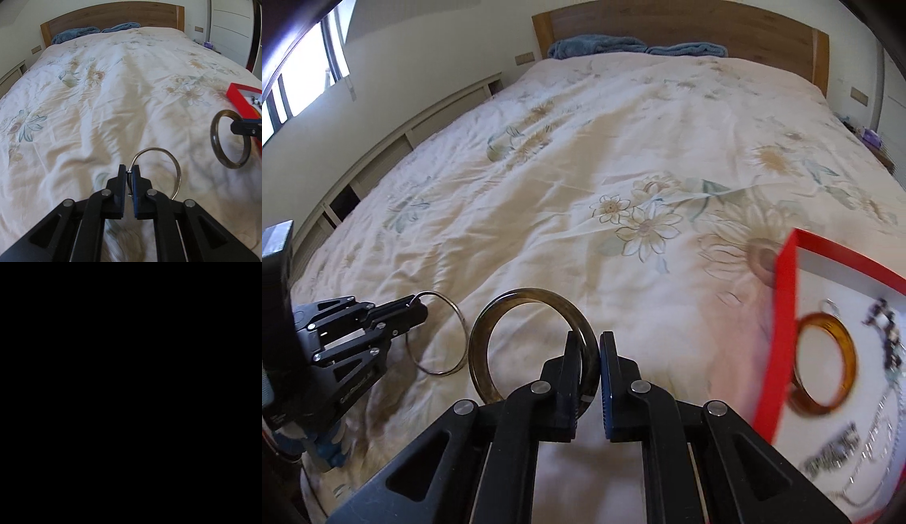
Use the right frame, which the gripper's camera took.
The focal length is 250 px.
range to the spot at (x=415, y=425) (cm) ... 14.0
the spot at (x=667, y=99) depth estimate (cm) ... 42.8
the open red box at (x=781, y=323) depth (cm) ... 11.7
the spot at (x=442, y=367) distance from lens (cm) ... 17.2
